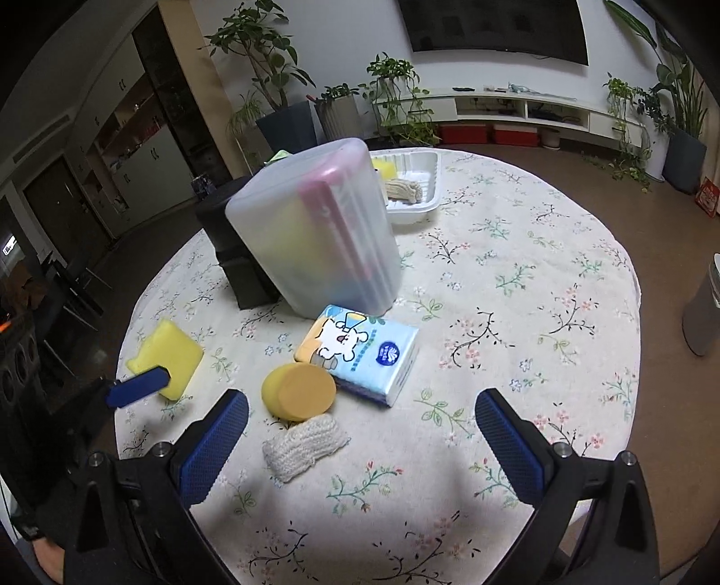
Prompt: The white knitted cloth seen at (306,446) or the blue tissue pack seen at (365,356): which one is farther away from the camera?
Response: blue tissue pack

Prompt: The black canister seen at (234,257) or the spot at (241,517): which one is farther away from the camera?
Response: black canister seen at (234,257)

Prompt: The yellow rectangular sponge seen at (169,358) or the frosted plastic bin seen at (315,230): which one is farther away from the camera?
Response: yellow rectangular sponge

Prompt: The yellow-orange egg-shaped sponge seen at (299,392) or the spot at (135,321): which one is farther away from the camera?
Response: spot at (135,321)

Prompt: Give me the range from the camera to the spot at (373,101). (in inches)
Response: 57.1

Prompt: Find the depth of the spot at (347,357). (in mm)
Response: 176

